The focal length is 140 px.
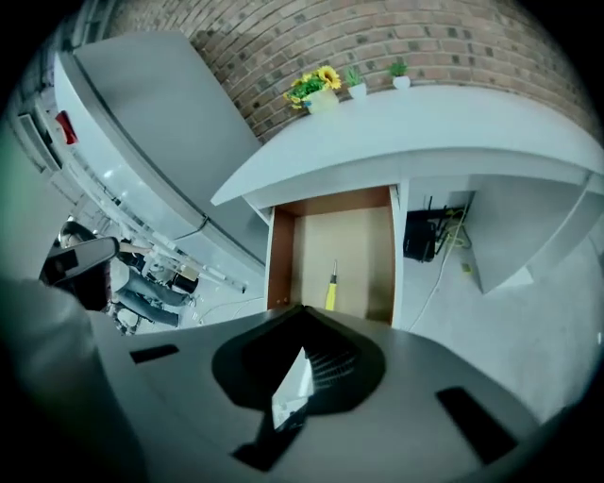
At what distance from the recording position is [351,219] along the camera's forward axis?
0.36m

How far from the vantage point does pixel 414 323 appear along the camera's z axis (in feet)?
1.74

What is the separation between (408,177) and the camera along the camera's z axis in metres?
0.17

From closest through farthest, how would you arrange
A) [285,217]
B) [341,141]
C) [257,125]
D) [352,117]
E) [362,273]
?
[341,141]
[352,117]
[362,273]
[285,217]
[257,125]

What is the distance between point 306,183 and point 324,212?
175 millimetres

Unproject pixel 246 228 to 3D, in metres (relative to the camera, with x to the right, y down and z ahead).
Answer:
(-0.221, -0.042, 0.537)

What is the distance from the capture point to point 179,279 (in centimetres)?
135.2

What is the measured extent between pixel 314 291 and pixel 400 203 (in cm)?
29.0

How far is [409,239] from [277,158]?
0.79 m

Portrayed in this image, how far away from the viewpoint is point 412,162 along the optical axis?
0.15 metres

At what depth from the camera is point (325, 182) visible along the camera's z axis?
221mm

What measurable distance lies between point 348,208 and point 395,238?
0.17 m

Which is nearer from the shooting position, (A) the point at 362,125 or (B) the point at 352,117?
(A) the point at 362,125

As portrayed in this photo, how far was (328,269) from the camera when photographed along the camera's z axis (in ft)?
1.20

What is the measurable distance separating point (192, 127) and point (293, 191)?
456 mm

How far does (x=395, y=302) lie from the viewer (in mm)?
194

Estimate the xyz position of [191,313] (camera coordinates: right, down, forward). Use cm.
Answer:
(-125.8, 83.3, 125.7)

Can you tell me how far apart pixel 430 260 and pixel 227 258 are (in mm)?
960

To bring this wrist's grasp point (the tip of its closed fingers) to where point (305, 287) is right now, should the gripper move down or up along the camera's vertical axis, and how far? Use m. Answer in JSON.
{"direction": "down", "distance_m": 0.080}

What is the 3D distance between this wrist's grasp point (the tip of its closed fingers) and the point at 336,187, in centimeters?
19.2

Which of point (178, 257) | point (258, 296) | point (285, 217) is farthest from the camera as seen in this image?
point (258, 296)

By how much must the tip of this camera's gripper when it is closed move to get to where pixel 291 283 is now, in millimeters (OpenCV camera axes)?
(-29, 76, 303)

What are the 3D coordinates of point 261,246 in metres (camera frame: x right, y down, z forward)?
(-0.177, 0.031, 0.599)

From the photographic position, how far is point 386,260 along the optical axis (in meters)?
0.30

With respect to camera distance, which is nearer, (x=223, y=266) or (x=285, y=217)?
(x=285, y=217)

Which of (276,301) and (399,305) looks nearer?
(399,305)

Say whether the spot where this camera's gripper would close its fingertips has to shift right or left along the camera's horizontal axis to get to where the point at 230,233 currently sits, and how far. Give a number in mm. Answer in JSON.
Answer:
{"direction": "left", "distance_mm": 246}
